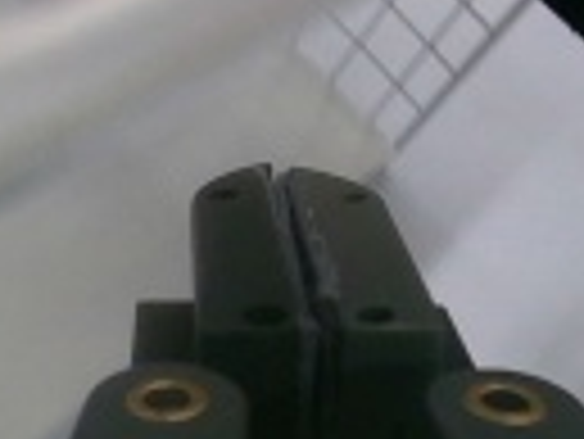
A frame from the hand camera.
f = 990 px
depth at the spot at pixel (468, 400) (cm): 8
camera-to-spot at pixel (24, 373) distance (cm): 31
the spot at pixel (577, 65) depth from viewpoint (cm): 58
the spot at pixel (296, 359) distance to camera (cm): 9
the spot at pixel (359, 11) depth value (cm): 50
